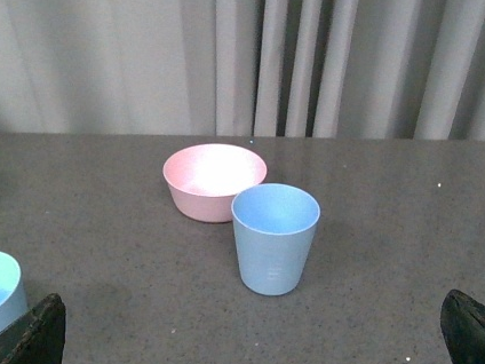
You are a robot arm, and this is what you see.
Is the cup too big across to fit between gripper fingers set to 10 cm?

No

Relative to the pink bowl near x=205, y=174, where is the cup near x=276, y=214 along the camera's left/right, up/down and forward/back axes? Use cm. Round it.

7 cm right, 5 cm down, 14 cm back

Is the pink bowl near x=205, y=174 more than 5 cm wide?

Yes

